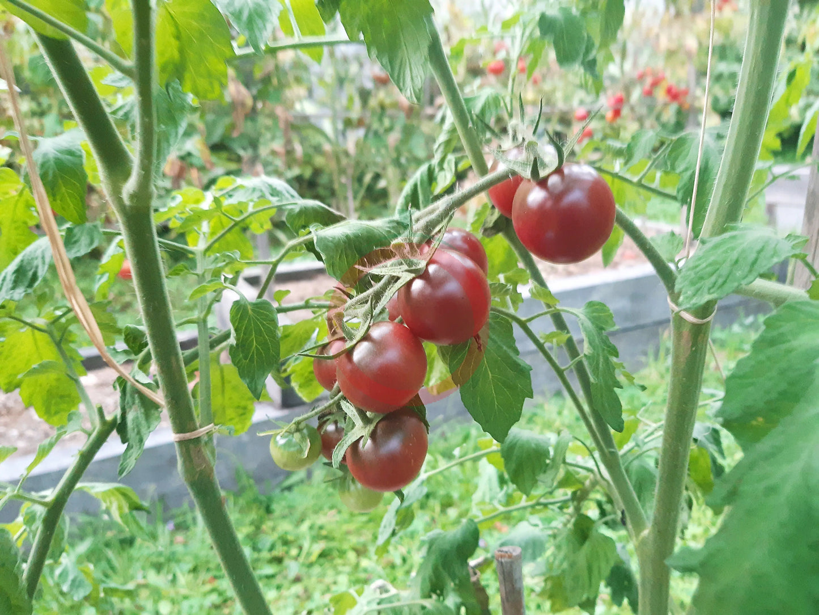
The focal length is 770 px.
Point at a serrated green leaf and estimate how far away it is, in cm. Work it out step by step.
Location: (600, 360)
Endpoints: (590, 301), (615, 430)
Size in pixels = √((615 - 590)² + (430 - 301)²) = 131 px
Real size ≈ 4.7 cm
Distance = focal length × real size / size in pixels = 770 × 4.7 / 131 = 27.6 cm
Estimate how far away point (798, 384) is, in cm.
17.7
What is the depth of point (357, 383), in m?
0.219
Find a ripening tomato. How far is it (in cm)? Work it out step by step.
Location: (564, 214)
Endpoints: (518, 238), (611, 191)
Size in pixels = √((611 - 518)² + (238 - 191)²) = 104 px
Real size ≈ 3.2 cm
Distance = focal length × real size / size in pixels = 770 × 3.2 / 104 = 23.7 cm
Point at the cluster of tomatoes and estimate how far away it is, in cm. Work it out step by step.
Location: (395, 371)
Endpoints: (342, 498), (472, 235)
Size in pixels = √((472 - 342)² + (498 - 235)²) = 293 px
Real size ≈ 8.5 cm
Distance = focal length × real size / size in pixels = 770 × 8.5 / 293 = 22.3 cm
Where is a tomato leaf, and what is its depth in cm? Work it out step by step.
Location: (494, 379)
Endpoints: (491, 314), (499, 440)
Size in pixels = √((499 - 491)² + (440 - 314)²) = 126 px
Real size ≈ 4.1 cm
Distance = focal length × real size / size in pixels = 770 × 4.1 / 126 = 25.1 cm
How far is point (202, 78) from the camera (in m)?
0.264
